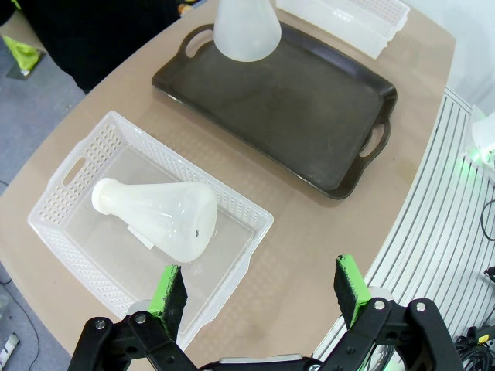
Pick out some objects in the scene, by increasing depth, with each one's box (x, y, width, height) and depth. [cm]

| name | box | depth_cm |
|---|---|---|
| white plastic flask | [92, 178, 125, 85] | 31.6 |
| white plastic flask | [213, 0, 69, 62] | 34.8 |
| white plastic basket | [29, 112, 244, 237] | 38.2 |
| dark brown serving tray | [152, 23, 245, 176] | 47.1 |
| white plastic basket | [277, 0, 133, 59] | 57.0 |

